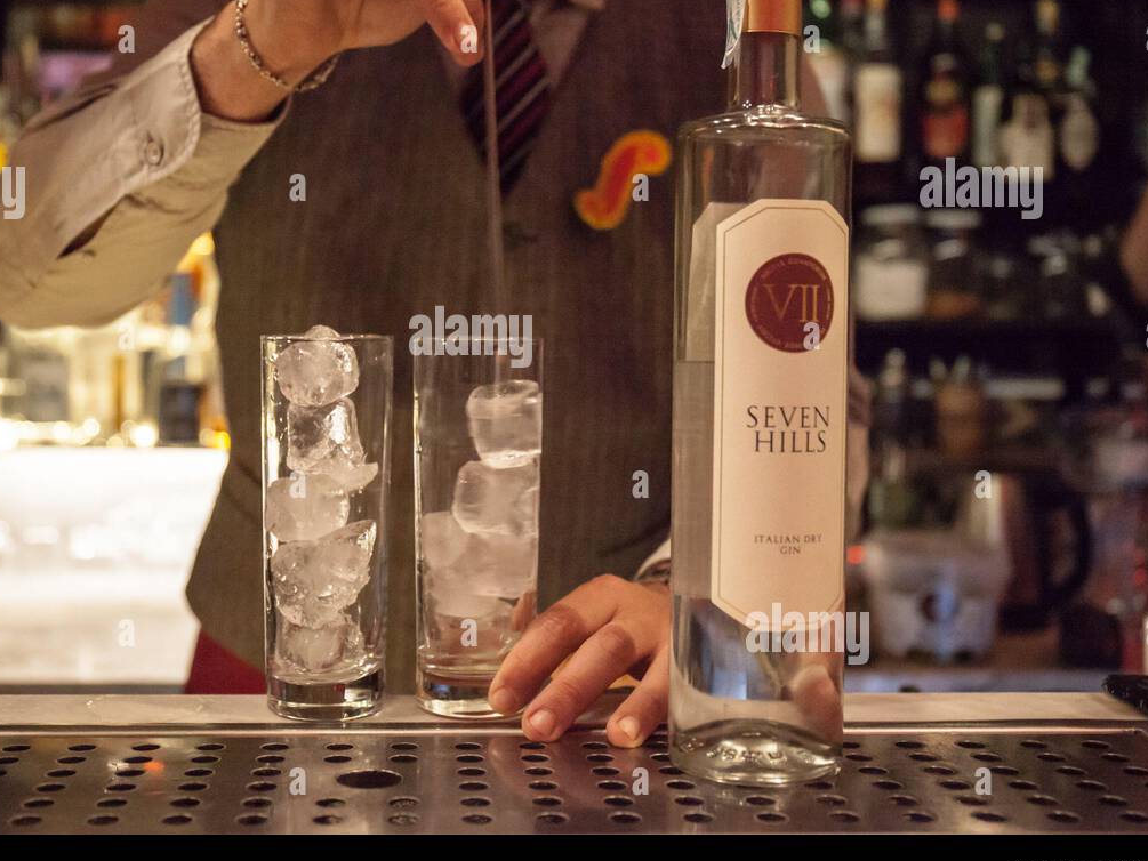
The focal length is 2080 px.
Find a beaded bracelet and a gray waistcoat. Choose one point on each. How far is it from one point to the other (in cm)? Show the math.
Beaded bracelet: pixel (256, 56), depth ≈ 90.0 cm
Gray waistcoat: pixel (431, 258), depth ≈ 120.1 cm
Offset across the image ≈ 9.8 cm
Depth offset = 120.1 − 90.0 = 30.1 cm
Distance = √(offset across the image² + depth offset²) = √(9.8² + 30.1²) = 31.7 cm
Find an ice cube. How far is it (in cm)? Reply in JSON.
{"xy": [322, 574], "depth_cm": 75.7}
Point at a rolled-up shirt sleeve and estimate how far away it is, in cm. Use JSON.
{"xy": [114, 180], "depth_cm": 97.8}
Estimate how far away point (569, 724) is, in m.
0.76
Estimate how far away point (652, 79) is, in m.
1.22
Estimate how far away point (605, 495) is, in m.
1.19
